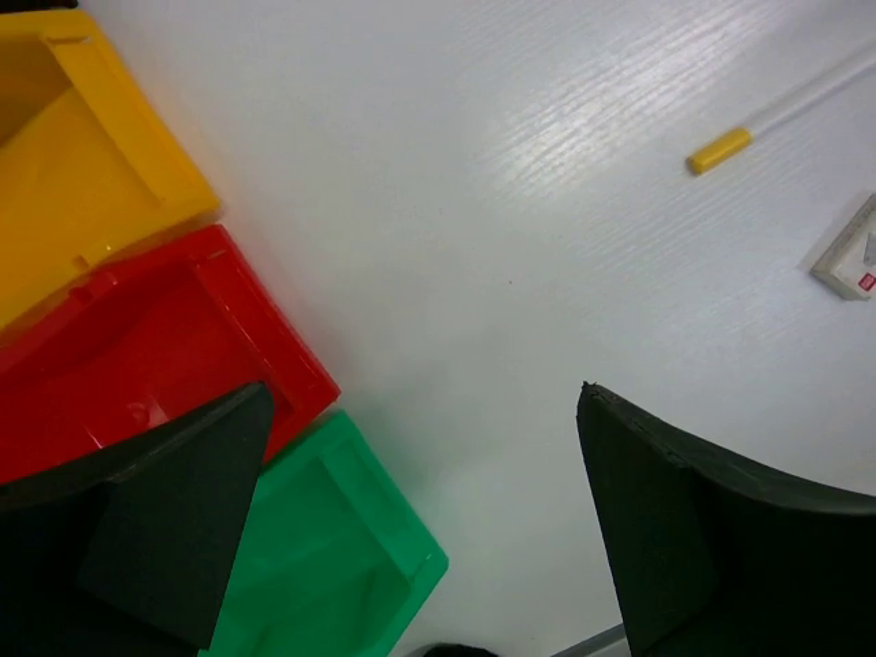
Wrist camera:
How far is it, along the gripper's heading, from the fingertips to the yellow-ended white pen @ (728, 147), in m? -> 0.183 m
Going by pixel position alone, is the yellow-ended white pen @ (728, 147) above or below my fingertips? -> Above
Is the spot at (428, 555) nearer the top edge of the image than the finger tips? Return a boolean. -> False
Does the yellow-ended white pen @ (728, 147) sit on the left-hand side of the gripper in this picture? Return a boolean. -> False
